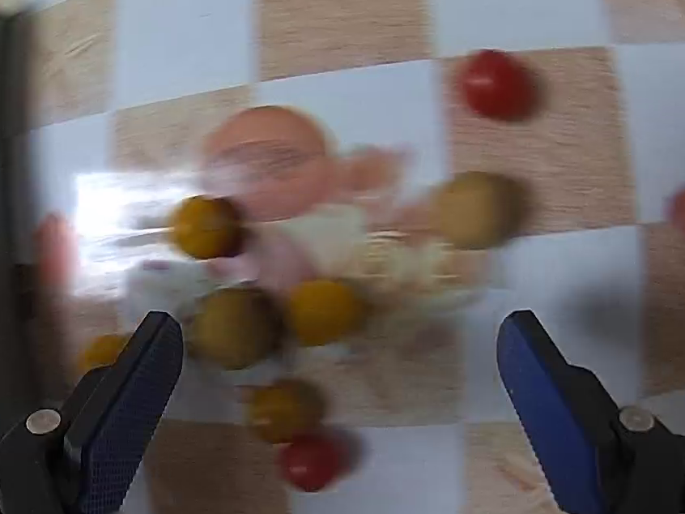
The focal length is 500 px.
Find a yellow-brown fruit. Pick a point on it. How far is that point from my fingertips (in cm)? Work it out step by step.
Where the fingertips would meet: at (342, 327), depth ≈ 12.9 cm
Yellow-brown fruit: at (236, 327), depth ≈ 15.3 cm
Ahead = object depth - fingertip depth = 15.3 - 12.9 = 2.4 cm
Right of the fingertips ≈ -3.4 cm
Down from the fingertips ≈ 0.8 cm
Total distance = √(ahead² + right² + down²) = √(2.4² + (-3.4)² + 0.8²) = 4.2 cm
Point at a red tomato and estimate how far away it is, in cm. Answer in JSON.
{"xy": [311, 460], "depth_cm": 14.9}
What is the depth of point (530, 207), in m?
0.157
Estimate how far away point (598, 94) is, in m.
0.154
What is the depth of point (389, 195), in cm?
16.7
